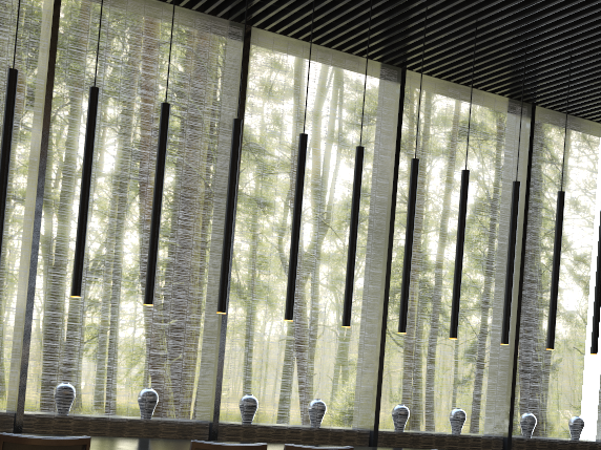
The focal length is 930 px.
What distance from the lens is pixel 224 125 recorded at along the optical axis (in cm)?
769

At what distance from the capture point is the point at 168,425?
697 cm

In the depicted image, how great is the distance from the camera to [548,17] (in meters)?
7.01

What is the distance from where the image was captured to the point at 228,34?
25.5ft

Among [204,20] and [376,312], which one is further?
[376,312]

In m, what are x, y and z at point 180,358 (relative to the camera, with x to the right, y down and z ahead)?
(-0.93, 1.02, 7.08)

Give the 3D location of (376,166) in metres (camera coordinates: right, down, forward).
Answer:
(0.66, -0.50, 8.14)

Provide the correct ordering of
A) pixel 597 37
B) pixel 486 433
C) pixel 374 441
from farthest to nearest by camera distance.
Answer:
pixel 486 433, pixel 374 441, pixel 597 37

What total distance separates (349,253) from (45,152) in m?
2.27

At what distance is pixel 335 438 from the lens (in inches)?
302

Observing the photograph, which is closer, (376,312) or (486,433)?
(376,312)

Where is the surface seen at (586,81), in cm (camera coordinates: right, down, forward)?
(249, -123, 831)

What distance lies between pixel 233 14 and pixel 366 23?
3.36ft

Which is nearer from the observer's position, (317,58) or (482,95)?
(317,58)

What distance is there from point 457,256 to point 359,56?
6.89 ft

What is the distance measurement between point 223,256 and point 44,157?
1629 mm

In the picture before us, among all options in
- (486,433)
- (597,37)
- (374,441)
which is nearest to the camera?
(597,37)

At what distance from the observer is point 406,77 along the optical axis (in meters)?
8.48

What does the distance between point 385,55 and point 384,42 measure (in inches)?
8.1

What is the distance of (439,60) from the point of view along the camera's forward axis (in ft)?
26.2

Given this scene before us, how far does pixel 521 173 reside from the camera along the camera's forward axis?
8.93 meters

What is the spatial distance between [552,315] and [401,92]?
92.5 inches

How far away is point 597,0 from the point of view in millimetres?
6605
